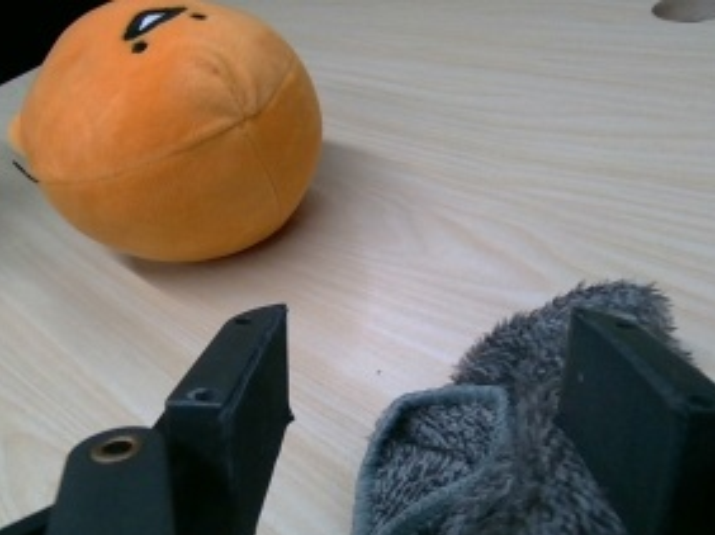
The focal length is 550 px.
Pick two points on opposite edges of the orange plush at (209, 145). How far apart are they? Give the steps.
Actual span ≈ 12.2 cm
Endpoints: (44, 63), (302, 192)
Span in the image = sqrt((302 - 44)^2 + (192 - 63)^2) = 288 px
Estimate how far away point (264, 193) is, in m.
0.23
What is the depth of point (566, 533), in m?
0.11
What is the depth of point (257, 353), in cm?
8.4
